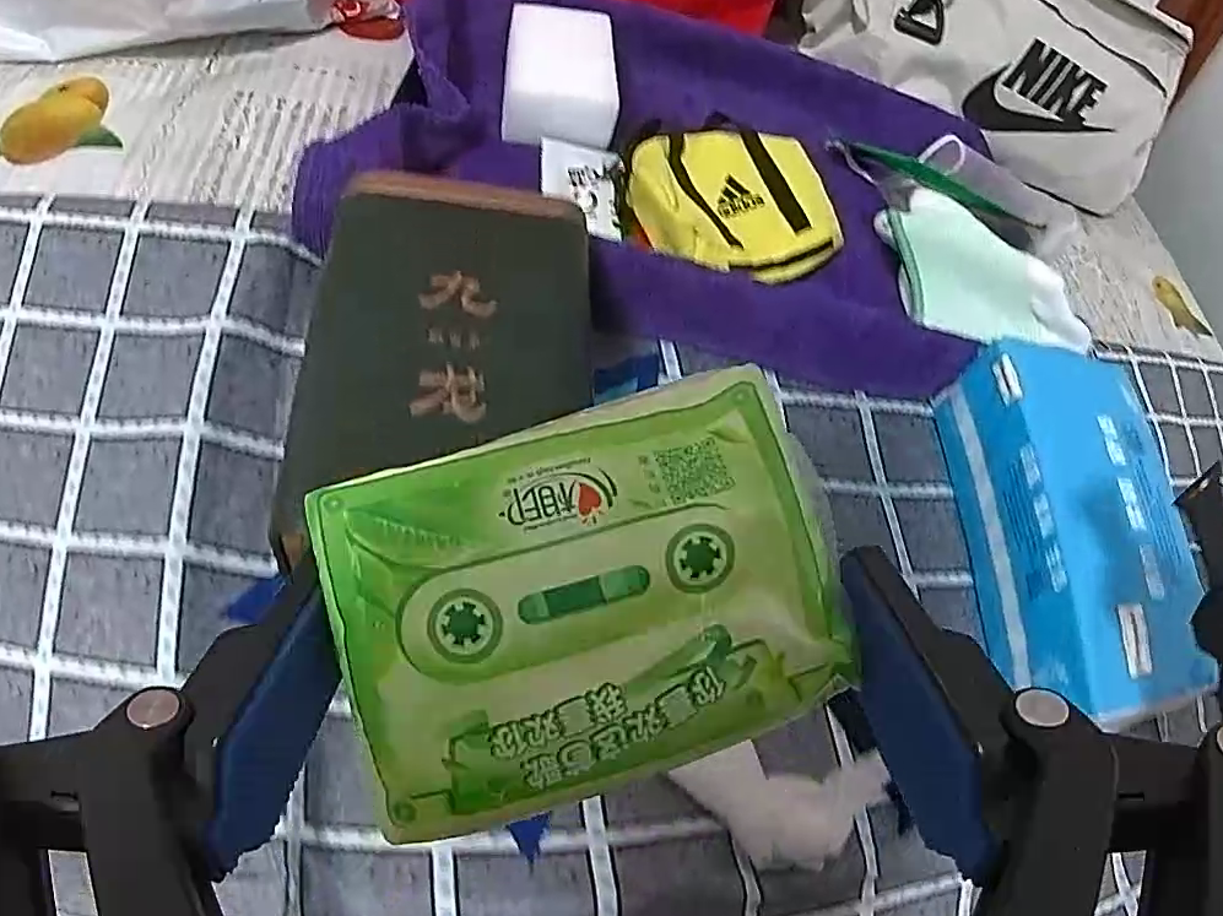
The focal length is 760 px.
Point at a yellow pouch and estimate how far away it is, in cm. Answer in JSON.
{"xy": [726, 209], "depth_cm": 31.9}
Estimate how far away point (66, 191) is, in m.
0.261
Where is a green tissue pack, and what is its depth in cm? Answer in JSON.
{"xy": [573, 599], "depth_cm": 9.6}
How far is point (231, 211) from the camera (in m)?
0.256
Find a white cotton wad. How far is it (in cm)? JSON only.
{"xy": [794, 813], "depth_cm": 17.8}
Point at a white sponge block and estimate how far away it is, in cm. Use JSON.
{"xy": [563, 74], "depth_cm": 32.6}
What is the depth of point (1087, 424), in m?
0.249
